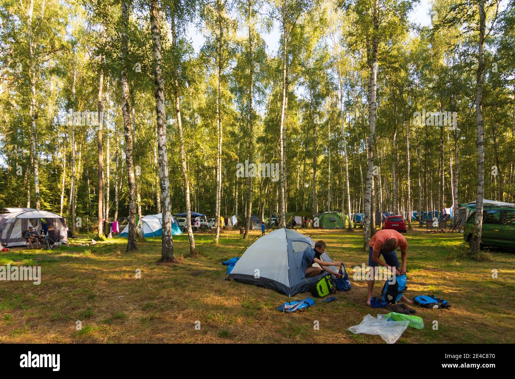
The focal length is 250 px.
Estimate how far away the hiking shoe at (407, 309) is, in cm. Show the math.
Edges: (396, 306), (416, 312)
Physical size across the line of sight ≈ 41.5 cm
Size in the image = √((416 − 396)² + (312 − 306)²) = 21 px
Depth = focal length × physical size / size in the image = 250 × 41.5 / 21 = 494.0 cm
